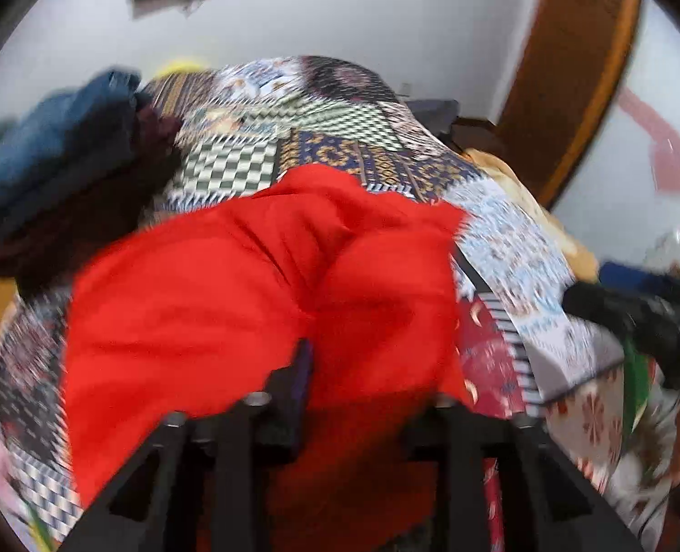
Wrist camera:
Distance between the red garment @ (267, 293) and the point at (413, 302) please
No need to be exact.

approx 3 in

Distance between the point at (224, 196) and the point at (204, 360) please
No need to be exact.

approx 9 in

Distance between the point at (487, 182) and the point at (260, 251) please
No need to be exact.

approx 12 in

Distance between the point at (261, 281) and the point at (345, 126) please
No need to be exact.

approx 17 in

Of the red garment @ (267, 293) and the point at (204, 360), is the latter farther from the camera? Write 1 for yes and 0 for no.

0

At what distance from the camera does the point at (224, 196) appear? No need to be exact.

It's about 11 in away.

